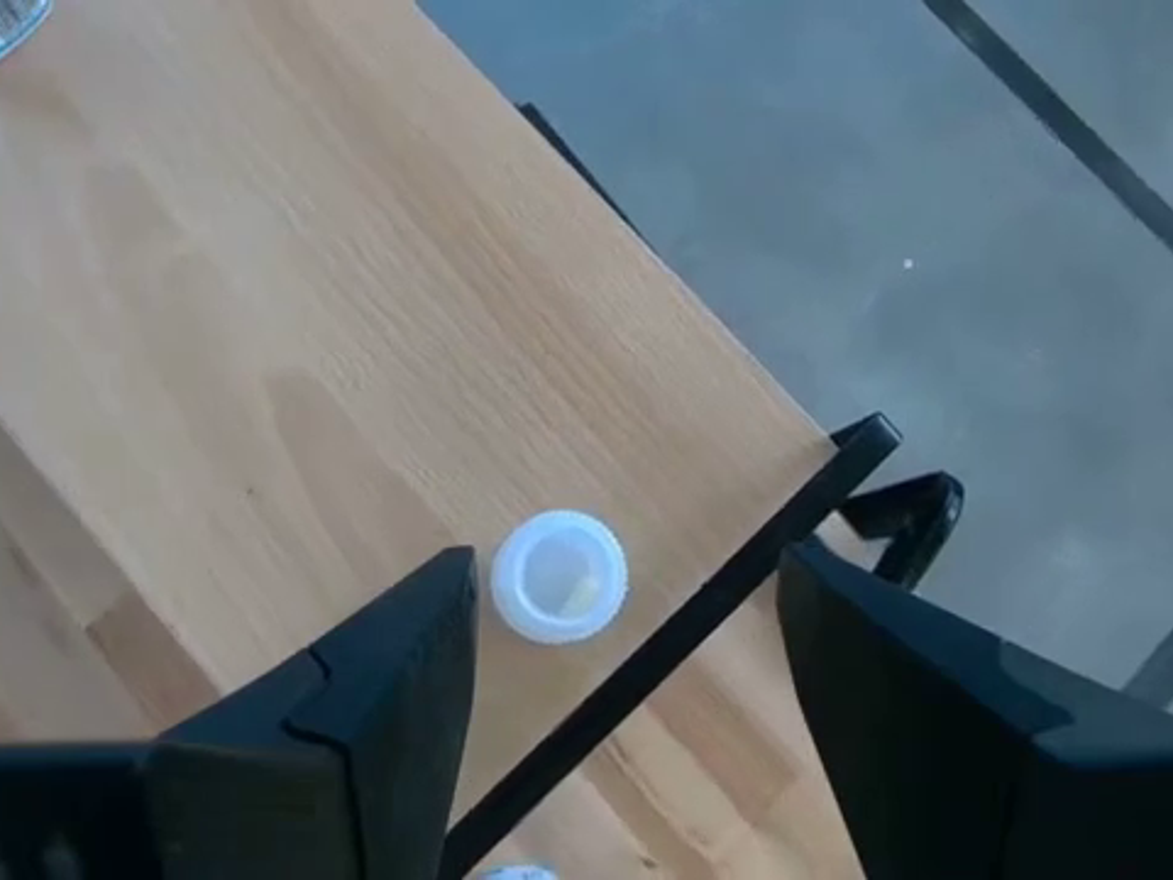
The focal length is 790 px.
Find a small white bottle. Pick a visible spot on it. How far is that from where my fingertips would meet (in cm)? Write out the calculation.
Where the fingertips would meet: pixel (642, 576), depth ≈ 10.9 cm
Small white bottle: pixel (555, 580), depth ≈ 19.0 cm
Forward = object depth - fingertip depth = 19.0 - 10.9 = 8.1 cm
Right of the fingertips ≈ -1.3 cm
Down from the fingertips ≈ 1.5 cm
Straight-line distance = √(forward² + right² + down²) = √(8.1² + (-1.3)² + 1.5²) = 8.3 cm
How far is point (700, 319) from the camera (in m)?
0.28
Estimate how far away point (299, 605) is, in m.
0.24
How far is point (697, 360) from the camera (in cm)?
27.1
